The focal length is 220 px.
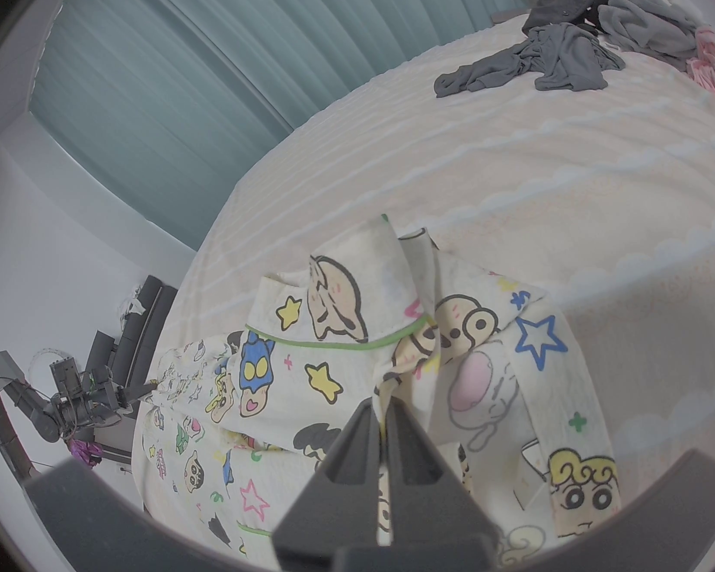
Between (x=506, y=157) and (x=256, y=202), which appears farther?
(x=256, y=202)

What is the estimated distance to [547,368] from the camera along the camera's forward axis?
0.072 metres

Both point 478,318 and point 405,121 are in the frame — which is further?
point 405,121

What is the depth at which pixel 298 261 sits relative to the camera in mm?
248

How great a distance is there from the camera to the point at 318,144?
1.655ft

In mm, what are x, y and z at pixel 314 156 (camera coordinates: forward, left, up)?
(456, 101, 288)

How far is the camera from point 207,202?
1.638 m

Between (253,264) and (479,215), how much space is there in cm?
31.5

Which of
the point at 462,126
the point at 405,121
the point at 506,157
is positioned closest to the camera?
the point at 506,157

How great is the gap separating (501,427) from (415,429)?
49 millimetres

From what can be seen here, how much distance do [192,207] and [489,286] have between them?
2.286m

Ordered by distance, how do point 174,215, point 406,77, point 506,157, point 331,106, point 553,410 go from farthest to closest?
point 174,215, point 331,106, point 406,77, point 506,157, point 553,410

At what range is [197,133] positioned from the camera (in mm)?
1140

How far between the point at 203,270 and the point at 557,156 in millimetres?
718

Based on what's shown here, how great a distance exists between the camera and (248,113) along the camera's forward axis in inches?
42.16

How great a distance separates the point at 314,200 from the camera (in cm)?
31.5

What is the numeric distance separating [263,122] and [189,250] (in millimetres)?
1562

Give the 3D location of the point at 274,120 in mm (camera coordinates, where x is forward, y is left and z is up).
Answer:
(1128, 522, 991)

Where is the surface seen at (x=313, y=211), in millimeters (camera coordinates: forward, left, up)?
(296, 61, 102)

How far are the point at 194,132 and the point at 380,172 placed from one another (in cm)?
169.4

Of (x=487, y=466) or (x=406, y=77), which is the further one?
(x=406, y=77)

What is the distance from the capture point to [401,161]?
0.758 feet

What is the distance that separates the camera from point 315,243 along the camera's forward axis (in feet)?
0.800
